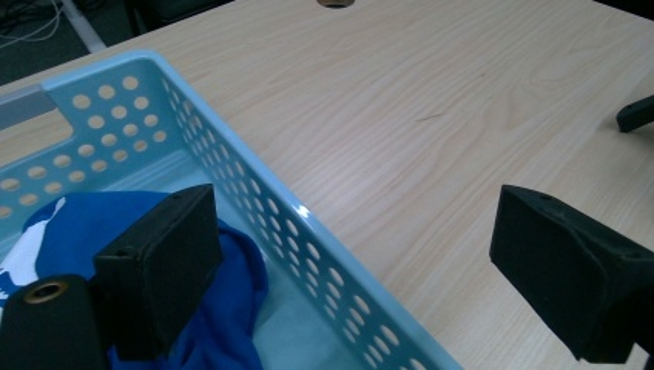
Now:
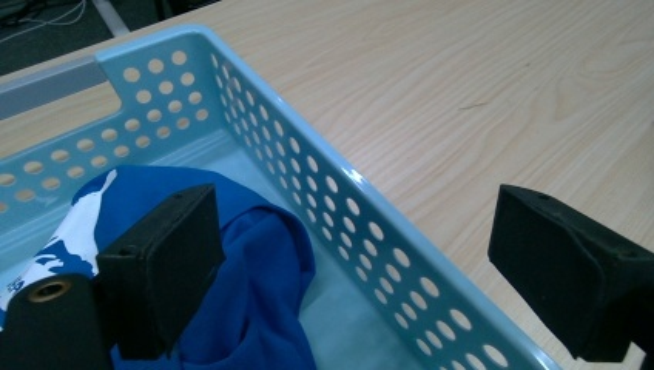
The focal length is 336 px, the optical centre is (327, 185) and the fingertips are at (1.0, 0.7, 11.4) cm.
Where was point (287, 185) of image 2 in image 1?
[241, 205]
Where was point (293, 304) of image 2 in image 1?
[246, 324]
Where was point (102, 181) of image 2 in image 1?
[52, 209]
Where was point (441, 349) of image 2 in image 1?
[382, 362]
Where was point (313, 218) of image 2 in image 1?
[266, 236]
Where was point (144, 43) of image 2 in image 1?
[91, 71]
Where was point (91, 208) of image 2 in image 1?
[36, 239]
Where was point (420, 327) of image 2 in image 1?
[363, 342]
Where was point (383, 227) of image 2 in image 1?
[318, 248]
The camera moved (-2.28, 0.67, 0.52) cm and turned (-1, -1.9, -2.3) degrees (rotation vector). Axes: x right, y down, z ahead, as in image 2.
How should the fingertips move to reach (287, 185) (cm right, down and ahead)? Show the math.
Same point in image 1: (241, 205)
Lens distortion: small
Without the rotation = (241, 205) rotated by (1, 1.9, 2.3) degrees = (252, 196)
Parallax in x = 252 - 287 = -35 px
Pixels from centre = 252 - 327 = -75 px
Depth = (focal length · move right - pixels from centre · move ahead) / parallax = (336 · (-2.28) - (-75) · 0.52) / (-35) = (-766.08 - (-39)) / (-35) = -727.08 / (-35) = 20.8 cm
Right of the camera = (x - centre x) · depth / focal length = (287 - 327) · 20.8 / 336 = -2.5 cm
Down from the camera = (y - centre y) · depth / focal length = (185 - 185) · 20.8 / 336 = 0.0 cm
From the fingertips = (right, down, depth) - fingertips = (-2.5, 0.0, 20.8) - (1.0, 0.7, 11.4) = (-3.5, -0.7, 9.4) cm
Would closing now pinch that exact spot? no
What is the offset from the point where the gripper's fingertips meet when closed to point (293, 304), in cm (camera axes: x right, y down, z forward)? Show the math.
Same point in image 1: (246, 324)
Lens distortion: small
Without the rotation = (246, 324) rotated by (1, 1.9, 2.3) degrees = (253, 313)
Parallax in x = 253 - 293 = -40 px
Pixels from centre = 253 - 327 = -74 px
Depth = (focal length · move right - pixels from centre · move ahead) / parallax = (336 · (-2.28) - (-74) · 0.52) / (-40) = (-766.08 - (-38.48)) / (-40) = -727.6 / (-40) = 18.2 cm
Right of the camera = (x - centre x) · depth / focal length = (293 - 327) · 18.2 / 336 = -1.8 cm
Down from the camera = (y - centre y) · depth / focal length = (304 - 185) · 18.2 / 336 = 6.4 cm
From the fingertips = (right, down, depth) - fingertips = (-1.8, 6.4, 18.2) - (1.0, 0.7, 11.4) = (-2.8, 5.7, 6.8) cm
Would closing now pinch that exact spot? no
